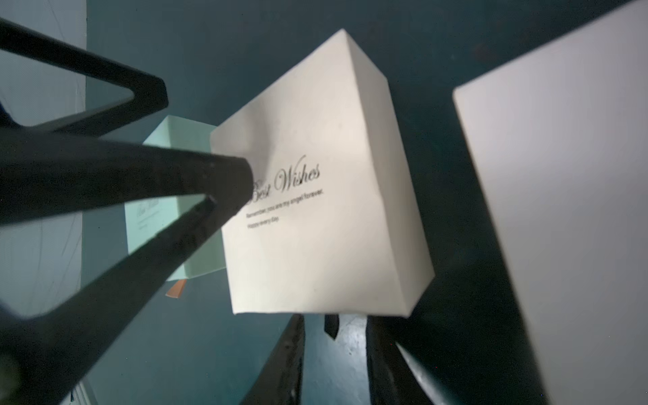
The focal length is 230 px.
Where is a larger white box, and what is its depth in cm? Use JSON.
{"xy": [325, 243], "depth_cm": 7.4}
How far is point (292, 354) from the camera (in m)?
0.074
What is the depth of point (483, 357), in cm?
8.2
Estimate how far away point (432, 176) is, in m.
0.092
